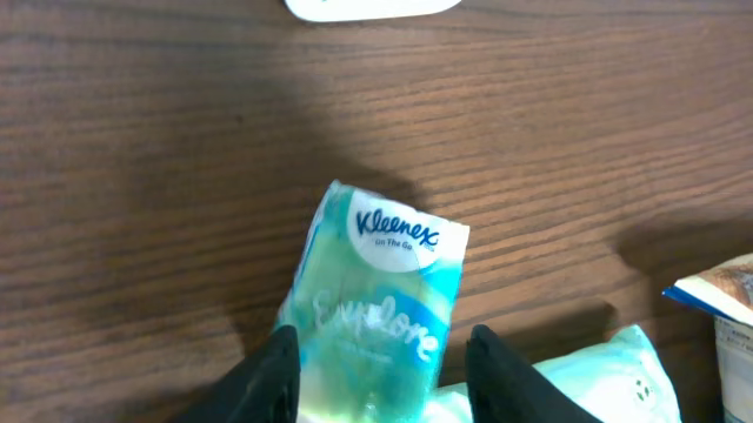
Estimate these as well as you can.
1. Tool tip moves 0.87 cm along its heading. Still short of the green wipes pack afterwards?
Yes
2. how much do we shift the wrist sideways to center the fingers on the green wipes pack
Left: 0.3 cm
